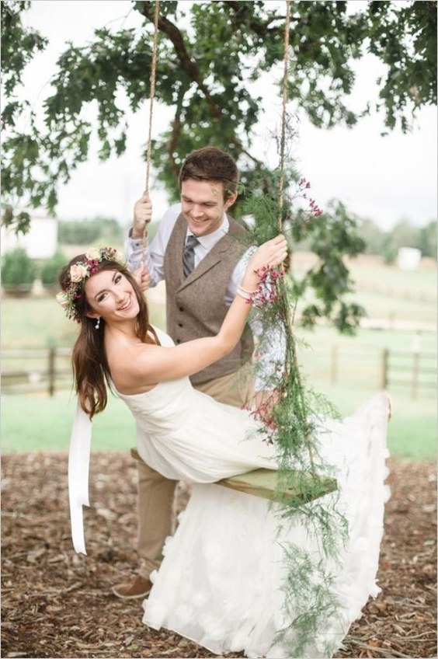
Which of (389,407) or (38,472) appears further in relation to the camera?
(38,472)

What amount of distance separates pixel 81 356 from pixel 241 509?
0.77 metres

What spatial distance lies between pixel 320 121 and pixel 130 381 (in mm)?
1925

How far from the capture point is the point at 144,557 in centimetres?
308

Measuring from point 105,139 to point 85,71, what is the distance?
350 millimetres

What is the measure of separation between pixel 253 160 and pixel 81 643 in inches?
95.4

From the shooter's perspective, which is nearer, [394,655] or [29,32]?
[394,655]

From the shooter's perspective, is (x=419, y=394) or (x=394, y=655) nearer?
(x=394, y=655)

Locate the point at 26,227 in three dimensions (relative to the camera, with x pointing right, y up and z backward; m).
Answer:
(-0.92, 0.49, -3.68)

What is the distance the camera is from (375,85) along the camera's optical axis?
11.1ft

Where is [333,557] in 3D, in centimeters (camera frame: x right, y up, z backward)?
(35, -70, -235)

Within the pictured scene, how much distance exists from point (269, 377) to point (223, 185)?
72 centimetres

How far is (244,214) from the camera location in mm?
2447

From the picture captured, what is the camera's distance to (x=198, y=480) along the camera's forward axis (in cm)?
256

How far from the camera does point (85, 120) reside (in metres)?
3.49

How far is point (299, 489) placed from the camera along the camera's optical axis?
2.21 meters

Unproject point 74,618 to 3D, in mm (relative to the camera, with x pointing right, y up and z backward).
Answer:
(-557, -1115, -2961)

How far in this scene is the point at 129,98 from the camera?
3502 mm

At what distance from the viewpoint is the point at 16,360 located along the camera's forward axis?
12305 mm

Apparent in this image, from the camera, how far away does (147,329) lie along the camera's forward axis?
256cm

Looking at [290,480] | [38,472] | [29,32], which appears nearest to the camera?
[290,480]

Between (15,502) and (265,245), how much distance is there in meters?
3.24

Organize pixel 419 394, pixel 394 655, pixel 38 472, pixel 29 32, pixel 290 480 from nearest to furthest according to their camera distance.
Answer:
pixel 290 480 < pixel 394 655 < pixel 29 32 < pixel 38 472 < pixel 419 394
